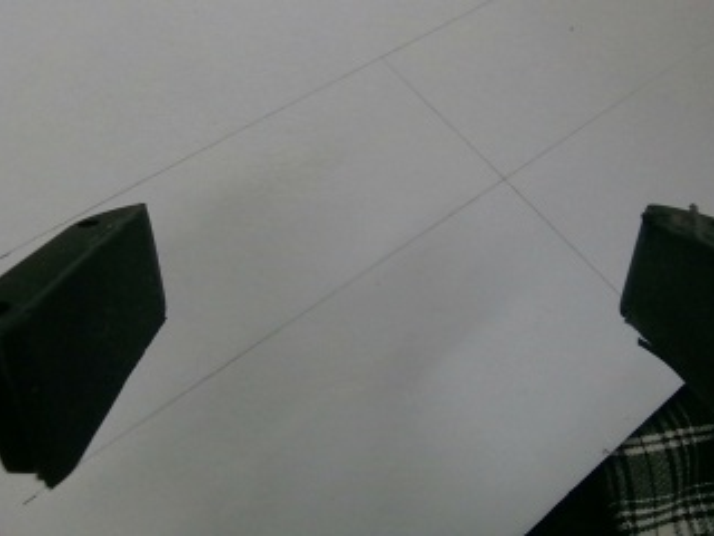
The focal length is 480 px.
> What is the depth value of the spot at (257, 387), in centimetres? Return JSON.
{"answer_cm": 17.5}
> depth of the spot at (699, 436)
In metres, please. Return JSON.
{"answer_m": 0.218}
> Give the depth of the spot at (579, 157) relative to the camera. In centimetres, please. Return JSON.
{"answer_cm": 22.3}
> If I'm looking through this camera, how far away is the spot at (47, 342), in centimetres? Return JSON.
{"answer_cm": 6.2}
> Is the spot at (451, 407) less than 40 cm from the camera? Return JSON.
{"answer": true}
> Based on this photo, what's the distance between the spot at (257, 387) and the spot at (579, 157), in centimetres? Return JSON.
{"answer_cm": 17.5}
